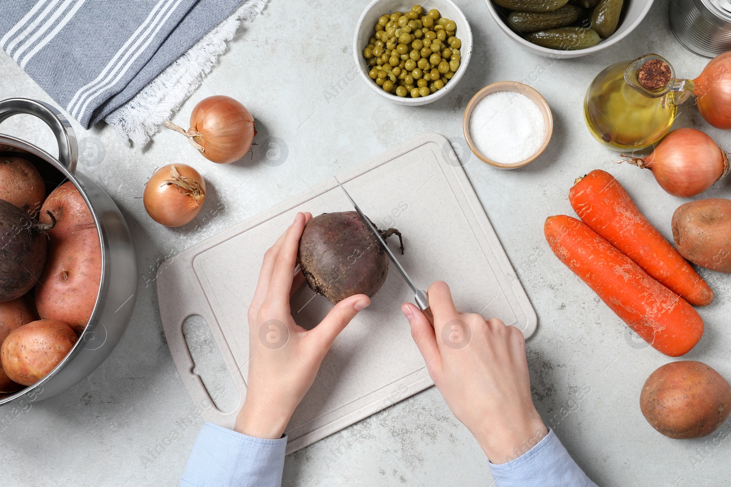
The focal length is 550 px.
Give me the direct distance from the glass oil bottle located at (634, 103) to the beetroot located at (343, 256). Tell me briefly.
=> approx 0.296 m
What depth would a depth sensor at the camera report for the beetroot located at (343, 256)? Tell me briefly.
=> Roughly 0.468 m from the viewpoint.
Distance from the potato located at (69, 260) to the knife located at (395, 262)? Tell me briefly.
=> Best guess: 0.293 m.
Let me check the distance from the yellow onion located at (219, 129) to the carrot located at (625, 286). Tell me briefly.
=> Looks like 0.410 m.
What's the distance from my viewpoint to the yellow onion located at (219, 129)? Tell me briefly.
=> Close to 0.526 m.
